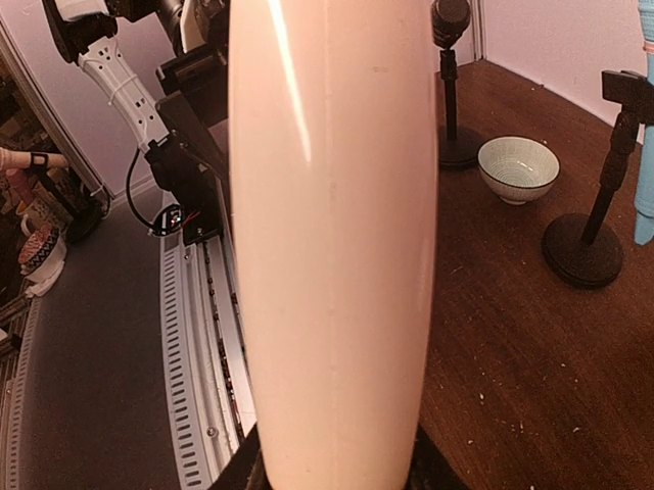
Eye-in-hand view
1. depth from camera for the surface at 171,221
58 centimeters from the camera.
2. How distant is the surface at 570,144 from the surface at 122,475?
About 80 centimeters, straight-line.
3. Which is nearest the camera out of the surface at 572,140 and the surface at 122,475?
The closer one is the surface at 122,475.
